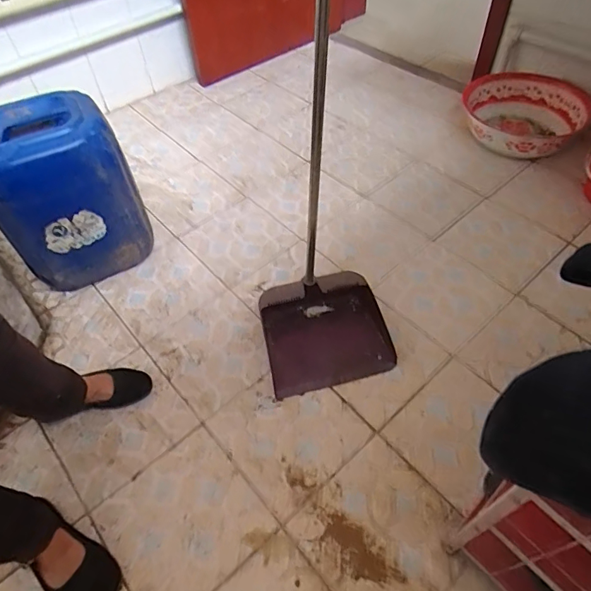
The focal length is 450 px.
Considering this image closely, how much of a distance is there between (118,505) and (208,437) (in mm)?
195

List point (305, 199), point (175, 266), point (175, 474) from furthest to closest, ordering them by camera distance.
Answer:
1. point (305, 199)
2. point (175, 266)
3. point (175, 474)

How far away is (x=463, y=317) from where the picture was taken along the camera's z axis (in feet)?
3.517

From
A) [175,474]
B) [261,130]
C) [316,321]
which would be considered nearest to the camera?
[175,474]

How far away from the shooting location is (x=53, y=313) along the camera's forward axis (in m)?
1.109

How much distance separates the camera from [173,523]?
2.712ft

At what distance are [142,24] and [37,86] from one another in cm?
42.0

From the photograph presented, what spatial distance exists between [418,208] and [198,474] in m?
0.910

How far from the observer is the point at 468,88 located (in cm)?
153.6

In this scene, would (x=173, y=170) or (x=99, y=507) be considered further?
(x=173, y=170)

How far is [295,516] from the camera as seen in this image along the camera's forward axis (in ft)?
2.718

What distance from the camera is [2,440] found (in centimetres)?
92.3

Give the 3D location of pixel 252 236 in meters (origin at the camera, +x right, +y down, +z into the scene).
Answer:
(-0.119, -0.165, 1.235)

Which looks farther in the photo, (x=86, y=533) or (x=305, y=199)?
(x=305, y=199)

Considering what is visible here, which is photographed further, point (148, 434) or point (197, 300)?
point (197, 300)

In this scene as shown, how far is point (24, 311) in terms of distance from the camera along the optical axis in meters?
1.061

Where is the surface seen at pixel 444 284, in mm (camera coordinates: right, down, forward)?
(369, -30, 1115)

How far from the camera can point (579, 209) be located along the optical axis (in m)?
1.238

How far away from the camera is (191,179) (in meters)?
1.407

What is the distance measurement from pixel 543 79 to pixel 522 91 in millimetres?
67

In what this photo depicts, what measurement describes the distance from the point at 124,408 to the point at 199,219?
1.864 feet

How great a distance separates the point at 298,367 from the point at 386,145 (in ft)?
2.808

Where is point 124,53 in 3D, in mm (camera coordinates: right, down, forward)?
(-603, -854, 1539)
